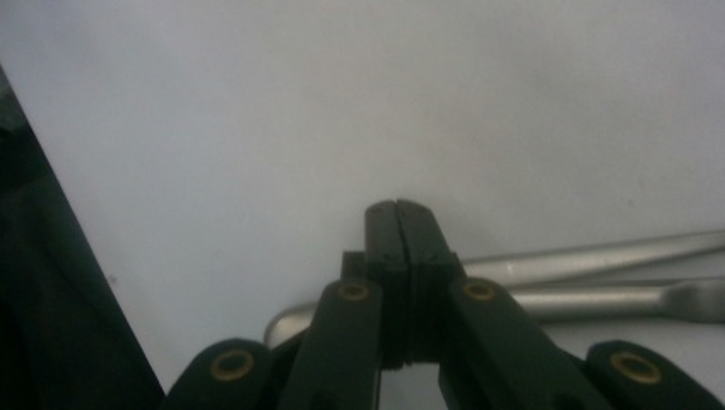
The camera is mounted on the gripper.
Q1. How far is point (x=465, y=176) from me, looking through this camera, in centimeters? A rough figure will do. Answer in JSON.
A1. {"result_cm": 12}

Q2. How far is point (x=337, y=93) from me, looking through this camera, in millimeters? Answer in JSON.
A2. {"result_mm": 136}

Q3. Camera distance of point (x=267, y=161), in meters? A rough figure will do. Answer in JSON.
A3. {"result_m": 0.13}

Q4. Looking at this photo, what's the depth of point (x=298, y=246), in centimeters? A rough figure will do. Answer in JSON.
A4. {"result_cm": 12}

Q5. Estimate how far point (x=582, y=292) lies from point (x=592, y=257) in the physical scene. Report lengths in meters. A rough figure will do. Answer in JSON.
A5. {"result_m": 0.01}

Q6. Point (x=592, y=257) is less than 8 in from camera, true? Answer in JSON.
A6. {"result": true}

